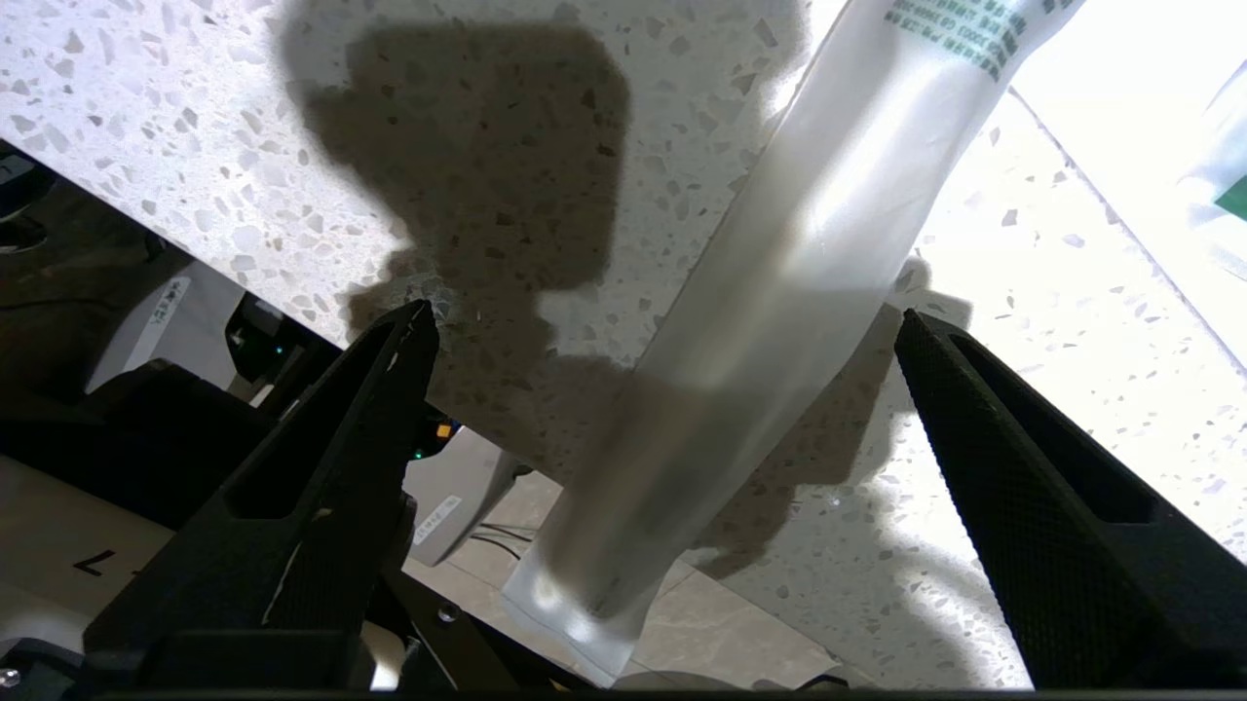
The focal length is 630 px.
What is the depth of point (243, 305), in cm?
81.9
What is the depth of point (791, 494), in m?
0.16
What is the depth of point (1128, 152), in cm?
12.0
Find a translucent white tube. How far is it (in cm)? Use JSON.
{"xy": [810, 252], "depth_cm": 11.7}
